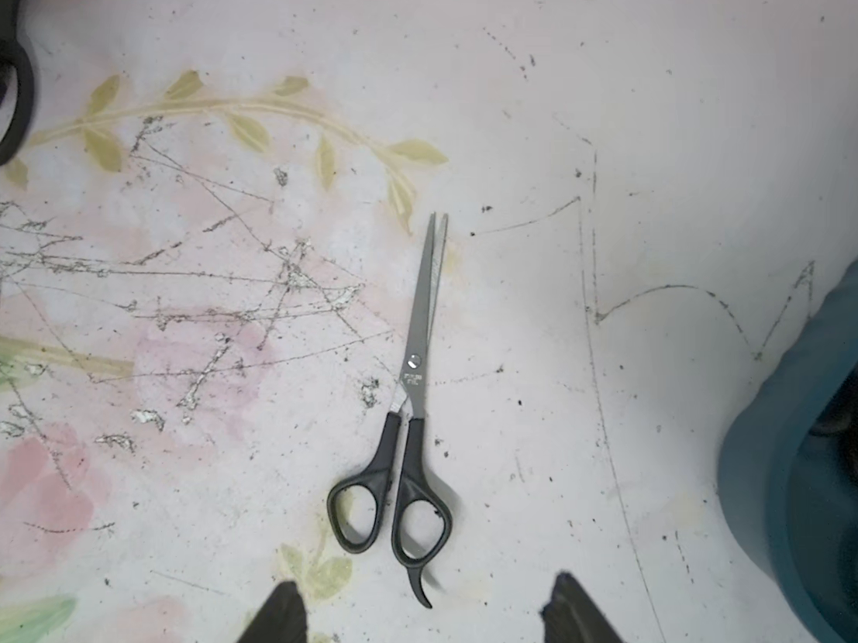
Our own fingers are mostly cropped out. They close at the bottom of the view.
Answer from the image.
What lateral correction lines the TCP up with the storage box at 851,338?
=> Right: 14.3cm.
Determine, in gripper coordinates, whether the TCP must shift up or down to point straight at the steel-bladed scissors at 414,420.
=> Down.
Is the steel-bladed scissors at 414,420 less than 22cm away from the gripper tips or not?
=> Yes.
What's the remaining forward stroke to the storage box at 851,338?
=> ~9.0cm.
